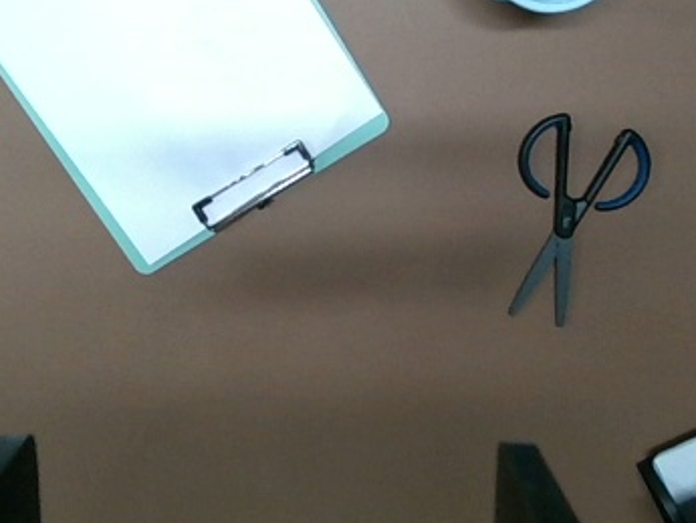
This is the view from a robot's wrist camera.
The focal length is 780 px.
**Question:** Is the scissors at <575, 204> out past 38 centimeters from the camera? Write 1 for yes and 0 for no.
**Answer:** 1

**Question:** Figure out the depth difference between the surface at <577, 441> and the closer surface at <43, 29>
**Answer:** The surface at <577, 441> is 11.4 centimeters farther back.

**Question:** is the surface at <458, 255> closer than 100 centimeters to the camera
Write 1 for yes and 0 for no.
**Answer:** 1

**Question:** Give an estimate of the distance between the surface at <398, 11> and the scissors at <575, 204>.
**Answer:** 19.5 centimeters or so.

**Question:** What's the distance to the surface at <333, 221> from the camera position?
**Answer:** 58.6 centimeters.

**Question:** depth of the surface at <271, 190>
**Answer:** The camera is 56.9 centimeters from the surface at <271, 190>.

